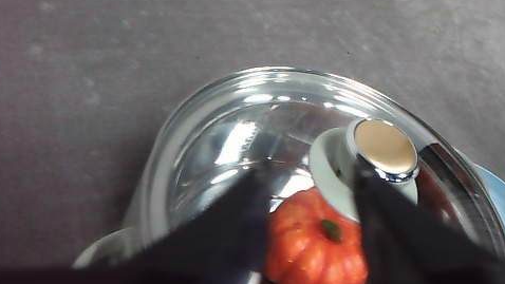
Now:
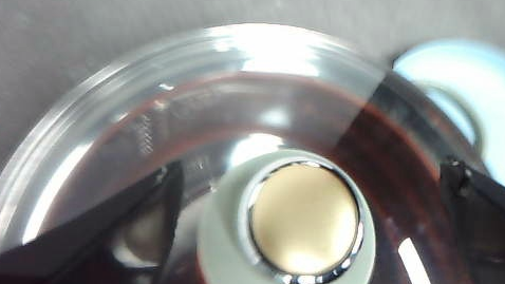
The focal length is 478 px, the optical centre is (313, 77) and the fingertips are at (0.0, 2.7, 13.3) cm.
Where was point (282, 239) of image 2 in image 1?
[373, 151]
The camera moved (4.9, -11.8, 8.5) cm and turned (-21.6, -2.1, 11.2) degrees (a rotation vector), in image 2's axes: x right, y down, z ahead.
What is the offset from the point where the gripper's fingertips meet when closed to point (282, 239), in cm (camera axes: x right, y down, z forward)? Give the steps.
In image 1: (373, 151)
Lens distortion: small
With the camera's turn undone = (373, 151) rotated by (21.6, 2.1, -11.2) degrees = (388, -46)
Parallax in y = -46 − 239 = -285 px
Pixels from centre = -46 − 77 = -123 px
Depth = (focal length × move down − pixels from centre × move ahead) / parallax = (478 × (-11.8) − (-123) × 8.5) / (-285) = (-5640.4 − (-1045.5)) / (-285) = -4594.9 / (-285) = 16.1 cm
Right of the camera = (x − centre x) × depth / focal length = (282 − 313) × 16.1 / 478 = -1.0 cm
Down from the camera = (y − centre y) × depth / focal length = (239 − 77) × 16.1 / 478 = 5.5 cm
From the fingertips = (right, down, depth) − fingertips = (-1.0, 5.5, 16.1) − (0.0, 2.7, 13.3) = (-1.0, 2.8, 2.8) cm
Between the fingers? no
